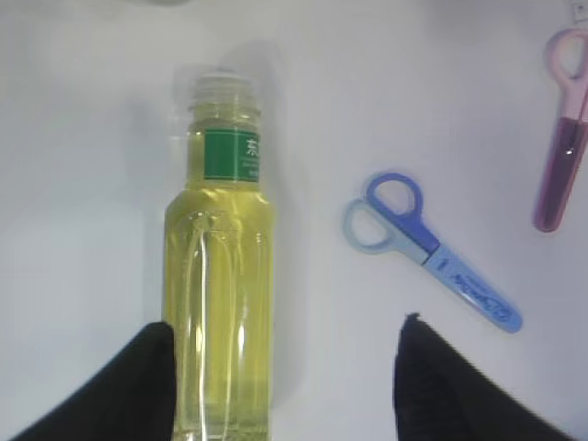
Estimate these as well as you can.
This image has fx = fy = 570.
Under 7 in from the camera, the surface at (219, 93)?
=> No.
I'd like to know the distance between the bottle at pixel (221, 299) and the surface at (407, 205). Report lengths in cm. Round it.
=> The estimated distance from the surface at (407, 205) to the bottle at pixel (221, 299) is 13 cm.
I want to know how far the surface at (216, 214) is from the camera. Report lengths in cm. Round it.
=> The surface at (216, 214) is at a depth of 29 cm.
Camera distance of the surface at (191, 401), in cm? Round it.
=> The estimated depth of the surface at (191, 401) from the camera is 29 cm.
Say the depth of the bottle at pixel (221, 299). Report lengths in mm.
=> The camera sees the bottle at pixel (221, 299) at a depth of 295 mm.
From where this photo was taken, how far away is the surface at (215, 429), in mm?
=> The surface at (215, 429) appears at a camera distance of 293 mm.
